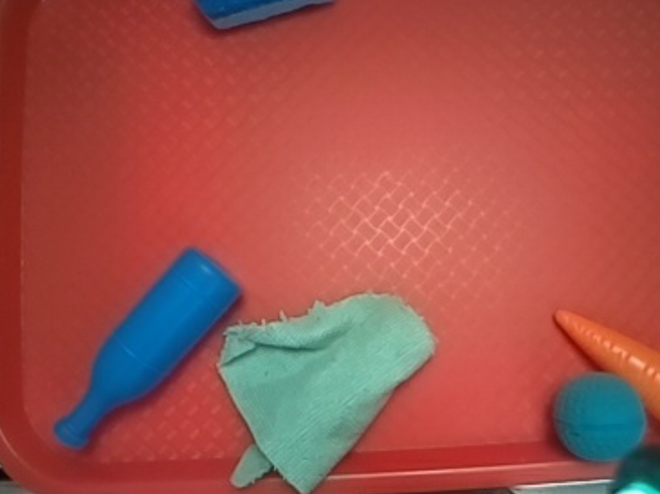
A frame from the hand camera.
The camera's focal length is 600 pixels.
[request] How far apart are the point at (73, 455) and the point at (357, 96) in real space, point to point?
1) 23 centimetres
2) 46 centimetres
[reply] 1)
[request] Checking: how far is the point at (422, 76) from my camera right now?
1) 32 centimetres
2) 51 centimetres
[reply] 1)
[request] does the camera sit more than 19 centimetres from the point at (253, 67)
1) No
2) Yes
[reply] 2)
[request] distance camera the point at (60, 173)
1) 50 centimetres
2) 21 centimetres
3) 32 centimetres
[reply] 3)
